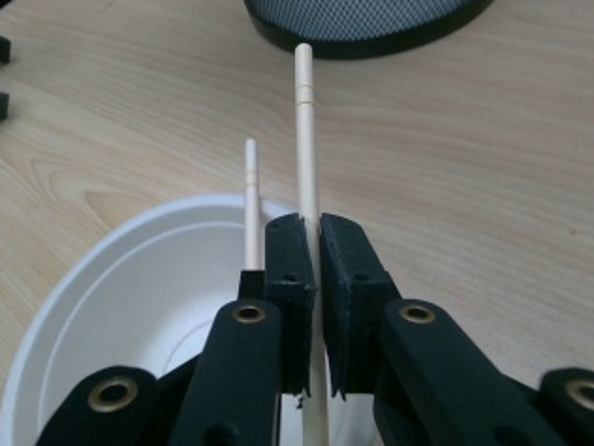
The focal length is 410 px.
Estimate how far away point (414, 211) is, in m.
0.193
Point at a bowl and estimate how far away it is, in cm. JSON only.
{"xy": [123, 307], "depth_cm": 17.0}
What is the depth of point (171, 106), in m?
0.283
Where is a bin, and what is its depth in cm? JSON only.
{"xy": [367, 19], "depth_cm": 23.8}
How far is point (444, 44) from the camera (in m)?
0.248
